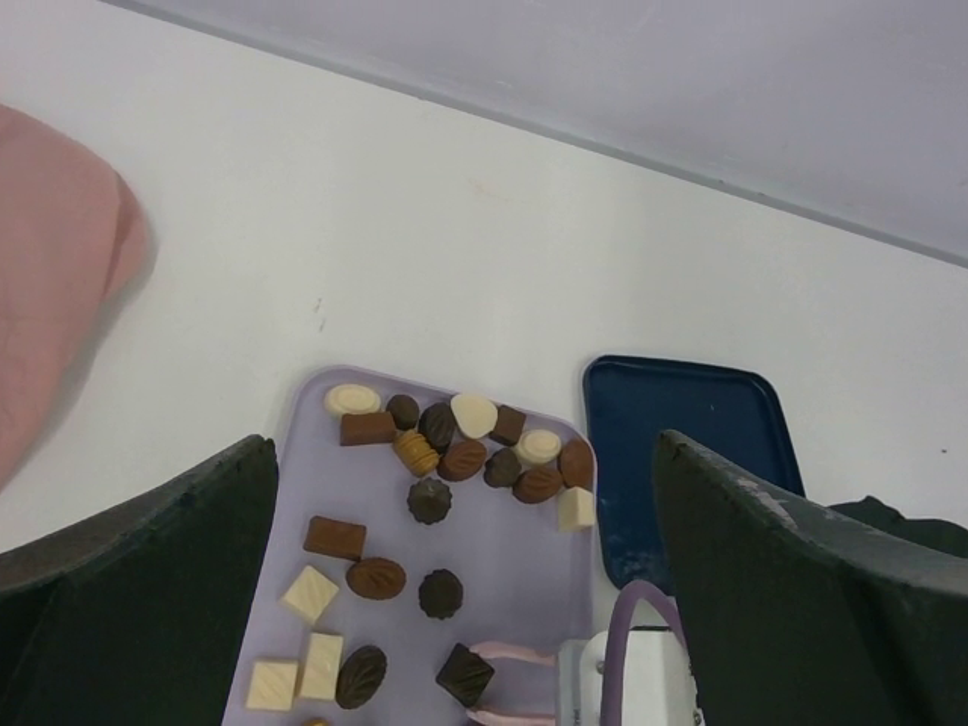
From the fingertips, how far forward (along the gripper axis) is the lilac tray @ (x=521, y=563)?
a) 18.8cm
b) 9.5cm
c) 13.4cm
d) 26.3cm
b
how far is the hand from the chocolate @ (x=335, y=537) at the finger tips
a) 27.6cm
b) 91.8cm
c) 50.3cm
a
Lateral offset, tool tip to the lilac tray @ (x=521, y=563)?
a) right 3.6cm
b) left 3.6cm
a
